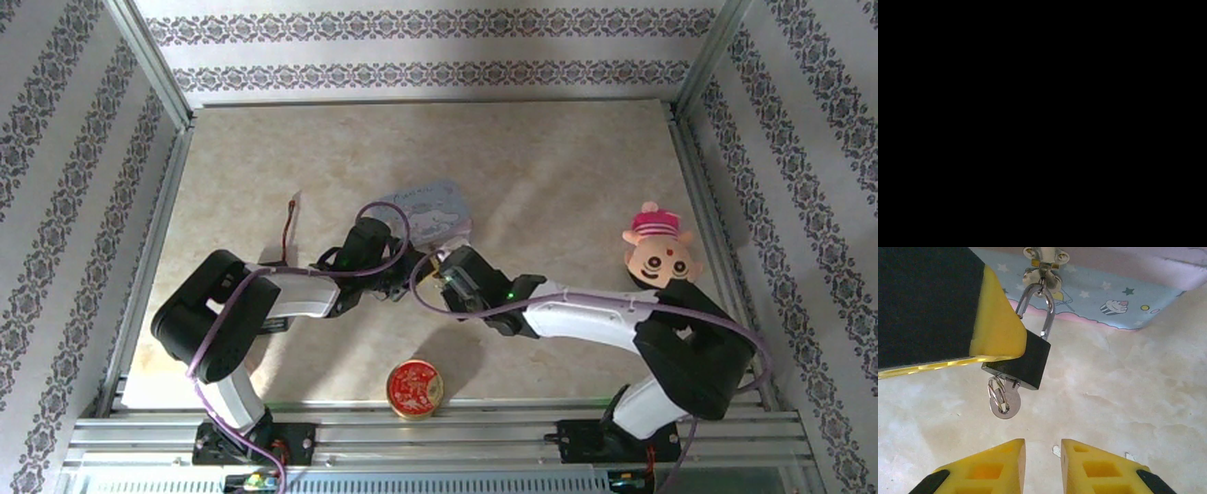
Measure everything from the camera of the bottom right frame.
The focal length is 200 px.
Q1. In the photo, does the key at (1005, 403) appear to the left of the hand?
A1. Yes

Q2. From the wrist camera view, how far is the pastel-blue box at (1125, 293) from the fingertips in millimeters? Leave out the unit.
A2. 98

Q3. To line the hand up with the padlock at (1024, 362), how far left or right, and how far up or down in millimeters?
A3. left by 10, up by 32

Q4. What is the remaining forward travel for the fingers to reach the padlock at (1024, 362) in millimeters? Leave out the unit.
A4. 26

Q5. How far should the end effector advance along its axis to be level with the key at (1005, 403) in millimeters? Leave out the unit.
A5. 18

